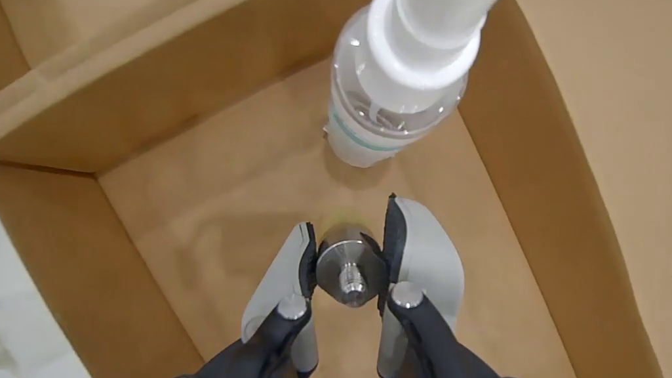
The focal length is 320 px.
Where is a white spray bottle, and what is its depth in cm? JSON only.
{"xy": [405, 55], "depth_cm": 6.7}
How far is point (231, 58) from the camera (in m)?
0.140
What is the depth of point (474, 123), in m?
0.180
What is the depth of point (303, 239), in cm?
11.5
